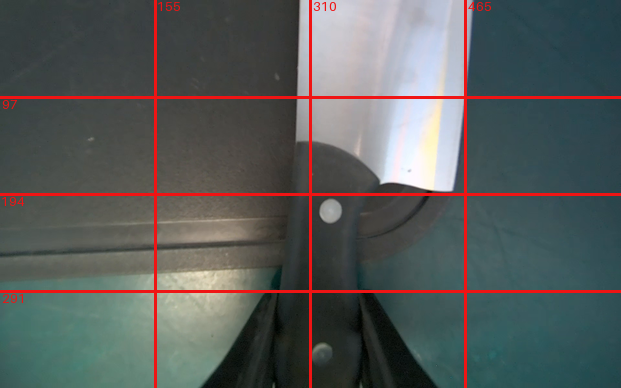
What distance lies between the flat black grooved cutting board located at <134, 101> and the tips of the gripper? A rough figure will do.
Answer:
Around 11 cm.
